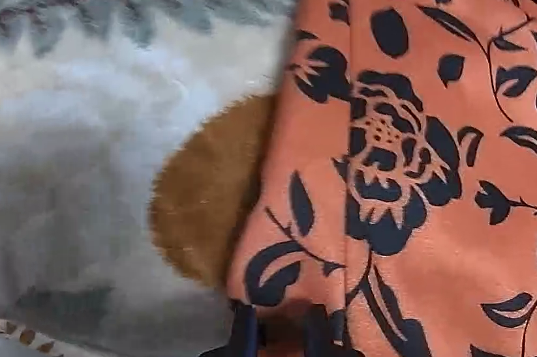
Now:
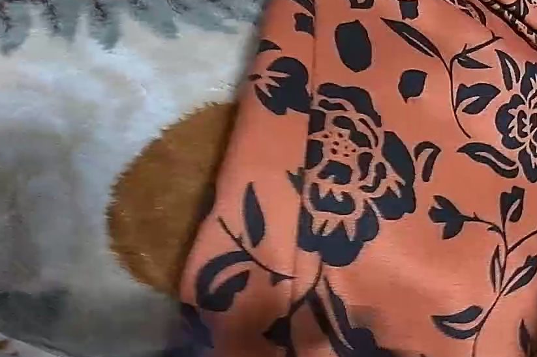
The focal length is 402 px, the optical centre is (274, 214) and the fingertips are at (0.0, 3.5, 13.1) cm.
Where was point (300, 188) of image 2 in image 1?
[346, 176]
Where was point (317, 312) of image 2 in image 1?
[370, 303]
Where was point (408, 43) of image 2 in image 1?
[444, 29]
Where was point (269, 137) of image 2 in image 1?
[312, 125]
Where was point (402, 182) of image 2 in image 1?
[447, 167]
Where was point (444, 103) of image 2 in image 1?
[484, 86]
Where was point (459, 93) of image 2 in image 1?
[498, 76]
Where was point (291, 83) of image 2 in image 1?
[330, 72]
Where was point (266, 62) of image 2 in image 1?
[304, 51]
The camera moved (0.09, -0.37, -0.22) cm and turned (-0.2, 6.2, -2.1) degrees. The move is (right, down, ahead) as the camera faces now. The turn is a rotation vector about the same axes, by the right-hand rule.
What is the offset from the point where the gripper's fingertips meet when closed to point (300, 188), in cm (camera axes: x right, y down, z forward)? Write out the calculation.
Match in image 1: (346, 176)
Lens distortion: small
Without the rotation = (346, 176) rotated by (0.2, -6.2, 2.1) degrees = (303, 177)
Disparity in y = 177 - 188 = -11 px
Pixels from centre = 177 - 214 = -37 px
Depth = (focal length * move down - pixels from centre * move ahead) / disparity = (402 * (-0.37) - (-37) * (-0.22)) / (-11) = (-148.74 - 8.14) / (-11) = -156.88 / (-11) = 14.3 cm
Right of the camera = (x - centre x) * depth / focal length = (300 - 274) * 14.3 / 402 = 0.9 cm
Down from the camera = (y - centre y) * depth / focal length = (188 - 214) * 14.3 / 402 = -0.9 cm
From the fingertips = (right, down, depth) - fingertips = (0.9, -0.9, 14.3) - (0.0, 3.5, 13.1) = (0.9, -4.4, 1.2) cm
Is that point where the fingertips would close? no
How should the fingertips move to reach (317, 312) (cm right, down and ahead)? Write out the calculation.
Match in image 1: (370, 303)
Lens distortion: too large to triangulate
Depth ~ 13.4 cm
Right of the camera = (x - centre x) * depth / focal length = (317 - 274) * 13.4 / 402 = 1.4 cm
Down from the camera = (y - centre y) * depth / focal length = (312 - 214) * 13.4 / 402 = 3.3 cm
From the fingertips = (right, down, depth) - fingertips = (1.4, 3.3, 13.4) - (0.0, 3.5, 13.1) = (1.4, -0.2, 0.3) cm
Is that point where the fingertips would close? yes
